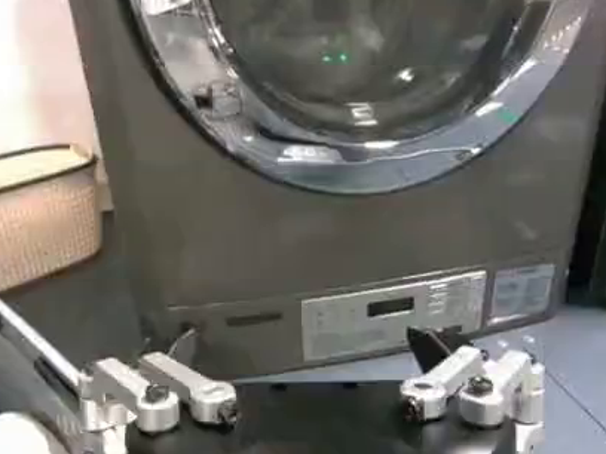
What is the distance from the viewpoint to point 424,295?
2.390 feet

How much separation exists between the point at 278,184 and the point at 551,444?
456 millimetres

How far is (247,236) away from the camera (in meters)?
0.634

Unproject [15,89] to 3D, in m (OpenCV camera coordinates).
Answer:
(-0.771, -0.368, 1.277)

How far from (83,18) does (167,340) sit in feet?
1.385

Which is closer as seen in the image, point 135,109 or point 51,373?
point 51,373

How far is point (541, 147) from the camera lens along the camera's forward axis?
67.9 cm

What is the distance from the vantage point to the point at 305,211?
2.087ft

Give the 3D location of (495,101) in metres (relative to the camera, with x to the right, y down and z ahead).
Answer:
(0.231, -0.151, 0.598)

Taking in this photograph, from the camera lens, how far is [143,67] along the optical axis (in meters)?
0.527

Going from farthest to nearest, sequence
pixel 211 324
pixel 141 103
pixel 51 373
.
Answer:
pixel 211 324, pixel 141 103, pixel 51 373

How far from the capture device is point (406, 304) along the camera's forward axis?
2.386ft

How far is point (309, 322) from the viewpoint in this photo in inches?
27.76

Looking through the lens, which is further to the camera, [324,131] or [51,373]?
[324,131]

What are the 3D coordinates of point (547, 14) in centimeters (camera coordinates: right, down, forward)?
(28.0, -24.5, 56.9)

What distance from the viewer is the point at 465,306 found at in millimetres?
755

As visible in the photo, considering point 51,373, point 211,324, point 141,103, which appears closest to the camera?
point 51,373

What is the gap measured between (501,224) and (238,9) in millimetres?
463

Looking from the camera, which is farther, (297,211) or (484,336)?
(484,336)

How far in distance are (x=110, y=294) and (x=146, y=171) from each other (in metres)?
0.485

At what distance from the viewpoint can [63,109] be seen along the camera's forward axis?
4.345ft

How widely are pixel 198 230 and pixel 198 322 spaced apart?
0.460 ft

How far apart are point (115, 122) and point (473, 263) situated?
0.526 meters
